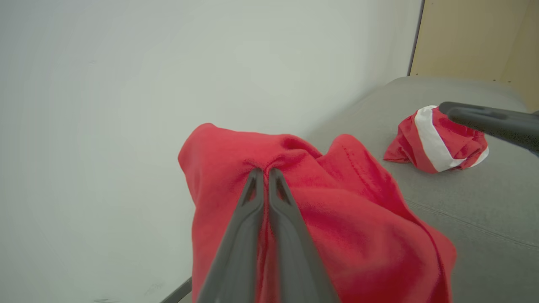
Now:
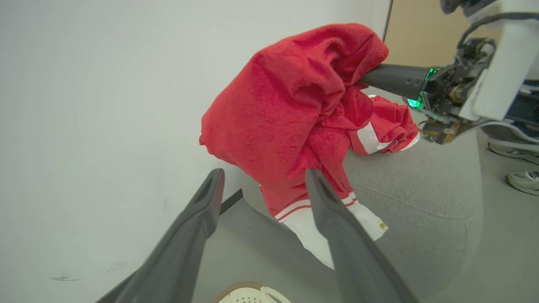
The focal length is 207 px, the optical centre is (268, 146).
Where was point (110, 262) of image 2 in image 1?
[149, 284]
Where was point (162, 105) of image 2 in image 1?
[206, 120]
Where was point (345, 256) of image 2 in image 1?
on the gripper
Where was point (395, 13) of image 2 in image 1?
[427, 19]
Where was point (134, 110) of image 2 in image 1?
[180, 126]
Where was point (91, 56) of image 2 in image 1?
[142, 71]
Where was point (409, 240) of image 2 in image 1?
[492, 272]
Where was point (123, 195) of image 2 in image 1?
[165, 213]
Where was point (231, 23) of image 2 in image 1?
[273, 35]
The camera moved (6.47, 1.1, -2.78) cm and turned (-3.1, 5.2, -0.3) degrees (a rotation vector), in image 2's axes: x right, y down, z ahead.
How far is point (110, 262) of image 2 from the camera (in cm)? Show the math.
Match in image 1: (149, 284)
Lens distortion: too large to triangulate
Depth by eye: about 49.7 cm
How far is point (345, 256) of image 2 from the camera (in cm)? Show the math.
Match in image 1: it moves with the camera, so can't triangulate
Depth by eye: about 6.8 cm
